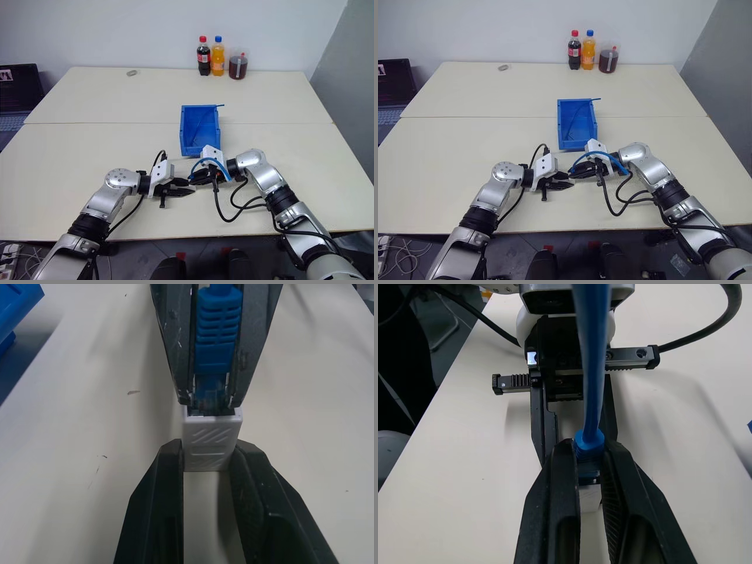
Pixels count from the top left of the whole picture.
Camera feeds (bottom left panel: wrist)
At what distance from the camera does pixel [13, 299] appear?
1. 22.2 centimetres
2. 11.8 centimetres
2.

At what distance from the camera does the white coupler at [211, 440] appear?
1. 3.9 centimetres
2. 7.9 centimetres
2.

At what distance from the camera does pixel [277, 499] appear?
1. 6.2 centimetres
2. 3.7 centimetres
1.

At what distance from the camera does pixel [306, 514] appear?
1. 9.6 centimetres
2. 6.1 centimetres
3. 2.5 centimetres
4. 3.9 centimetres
2.

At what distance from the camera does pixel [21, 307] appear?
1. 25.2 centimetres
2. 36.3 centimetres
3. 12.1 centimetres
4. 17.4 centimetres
3.

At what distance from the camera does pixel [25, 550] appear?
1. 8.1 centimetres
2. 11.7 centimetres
1.

